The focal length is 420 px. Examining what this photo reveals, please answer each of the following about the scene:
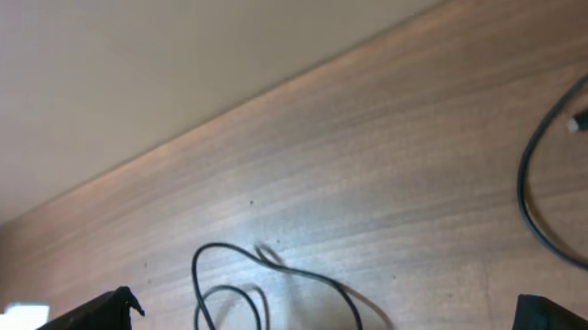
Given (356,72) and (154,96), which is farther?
(154,96)

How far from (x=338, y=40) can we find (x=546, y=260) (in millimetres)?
340

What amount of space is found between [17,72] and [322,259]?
432 mm

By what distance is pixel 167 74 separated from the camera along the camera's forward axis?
0.558 m

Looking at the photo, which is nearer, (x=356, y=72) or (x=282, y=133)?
(x=356, y=72)

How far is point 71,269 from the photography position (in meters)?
0.807

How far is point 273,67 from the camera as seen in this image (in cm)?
56.2

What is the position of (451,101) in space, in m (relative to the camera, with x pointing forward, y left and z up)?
(0.432, -0.169, 0.068)

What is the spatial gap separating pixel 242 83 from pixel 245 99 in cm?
4.1

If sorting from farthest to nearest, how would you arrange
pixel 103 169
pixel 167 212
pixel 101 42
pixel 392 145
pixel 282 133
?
pixel 103 169 → pixel 167 212 → pixel 282 133 → pixel 101 42 → pixel 392 145

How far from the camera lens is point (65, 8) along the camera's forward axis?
0.439 meters

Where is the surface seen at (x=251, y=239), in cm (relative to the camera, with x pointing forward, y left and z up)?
(55.4, 5.4, -9.9)

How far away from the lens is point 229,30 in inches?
19.28

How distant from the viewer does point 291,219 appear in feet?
1.714

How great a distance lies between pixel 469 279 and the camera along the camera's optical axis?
0.378 m

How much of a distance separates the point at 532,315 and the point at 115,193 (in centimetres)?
78.7

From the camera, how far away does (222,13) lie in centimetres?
46.5

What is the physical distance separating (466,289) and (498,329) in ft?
0.138

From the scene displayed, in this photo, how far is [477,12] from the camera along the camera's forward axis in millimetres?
438

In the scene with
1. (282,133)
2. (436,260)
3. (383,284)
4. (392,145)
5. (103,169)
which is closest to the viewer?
(436,260)

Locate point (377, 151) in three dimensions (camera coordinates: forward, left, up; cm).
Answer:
(47.2, -9.6, 1.6)

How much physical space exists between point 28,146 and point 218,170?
32.6 centimetres
